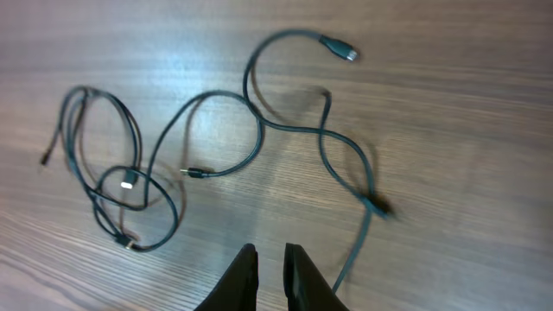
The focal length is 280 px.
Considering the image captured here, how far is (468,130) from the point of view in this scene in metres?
0.288

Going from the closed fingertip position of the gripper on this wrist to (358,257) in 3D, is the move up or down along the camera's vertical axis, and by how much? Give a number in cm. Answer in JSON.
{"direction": "down", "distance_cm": 8.8}

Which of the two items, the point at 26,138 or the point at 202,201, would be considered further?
the point at 26,138

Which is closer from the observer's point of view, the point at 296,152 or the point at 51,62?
the point at 296,152

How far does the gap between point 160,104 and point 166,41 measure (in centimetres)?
8.5

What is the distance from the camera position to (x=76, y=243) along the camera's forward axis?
470 millimetres

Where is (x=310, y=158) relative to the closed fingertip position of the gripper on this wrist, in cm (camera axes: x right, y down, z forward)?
(4.5, -3.0, 24.4)

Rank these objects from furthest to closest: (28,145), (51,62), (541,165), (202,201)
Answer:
(28,145) → (51,62) → (202,201) → (541,165)

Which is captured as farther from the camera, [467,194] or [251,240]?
[251,240]

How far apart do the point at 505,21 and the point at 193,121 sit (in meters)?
0.362

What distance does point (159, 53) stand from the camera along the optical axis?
38.8 cm

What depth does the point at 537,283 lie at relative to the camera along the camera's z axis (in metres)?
0.283

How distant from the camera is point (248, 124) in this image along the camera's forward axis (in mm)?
359

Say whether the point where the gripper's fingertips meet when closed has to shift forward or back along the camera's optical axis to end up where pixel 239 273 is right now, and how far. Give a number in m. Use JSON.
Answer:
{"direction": "back", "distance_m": 0.024}

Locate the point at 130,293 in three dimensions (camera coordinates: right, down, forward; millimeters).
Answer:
(-229, 222, 444)

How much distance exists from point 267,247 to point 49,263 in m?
0.417

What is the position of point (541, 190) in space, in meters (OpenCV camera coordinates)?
(0.265, 0.035, 0.274)

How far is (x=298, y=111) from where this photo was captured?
338 millimetres

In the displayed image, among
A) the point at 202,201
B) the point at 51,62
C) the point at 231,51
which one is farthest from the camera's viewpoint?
the point at 51,62

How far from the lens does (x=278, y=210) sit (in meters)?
0.358

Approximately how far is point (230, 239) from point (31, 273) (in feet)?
1.377

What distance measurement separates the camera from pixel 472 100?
0.285m

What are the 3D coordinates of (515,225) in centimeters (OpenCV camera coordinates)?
(24.7, 7.2, 28.3)

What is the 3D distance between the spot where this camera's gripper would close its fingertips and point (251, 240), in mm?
291

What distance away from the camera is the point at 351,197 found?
0.329 meters

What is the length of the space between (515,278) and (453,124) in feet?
0.563

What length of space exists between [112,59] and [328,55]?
1.039 ft
